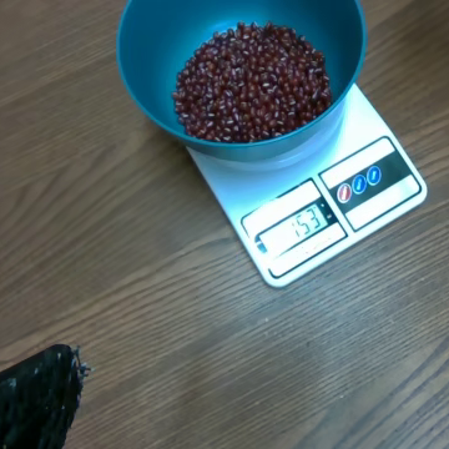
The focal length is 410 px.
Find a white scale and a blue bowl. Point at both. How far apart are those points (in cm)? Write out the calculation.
White scale: at (307, 200), depth ≈ 32.5 cm
Blue bowl: at (166, 25), depth ≈ 30.7 cm
Offset across the image ≈ 17.1 cm
Depth offset = 32.5 - 30.7 = 1.8 cm
Total distance = sqrt(offset across the image^2 + depth offset^2) = sqrt(17.1^2 + 1.8^2) = 17.2 cm
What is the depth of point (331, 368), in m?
0.31
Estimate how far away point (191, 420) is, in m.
0.30
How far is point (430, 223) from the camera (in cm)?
33.7
